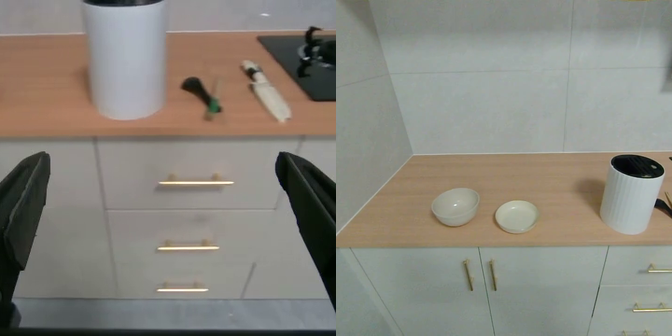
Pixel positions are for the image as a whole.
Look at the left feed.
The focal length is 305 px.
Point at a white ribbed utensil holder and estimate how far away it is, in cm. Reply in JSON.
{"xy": [125, 55], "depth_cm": 46.4}
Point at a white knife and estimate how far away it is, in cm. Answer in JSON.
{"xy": [265, 88], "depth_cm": 60.2}
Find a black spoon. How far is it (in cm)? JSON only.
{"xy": [195, 87], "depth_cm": 60.2}
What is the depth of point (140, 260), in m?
0.800
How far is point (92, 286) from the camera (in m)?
0.905
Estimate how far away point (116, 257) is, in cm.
79.9
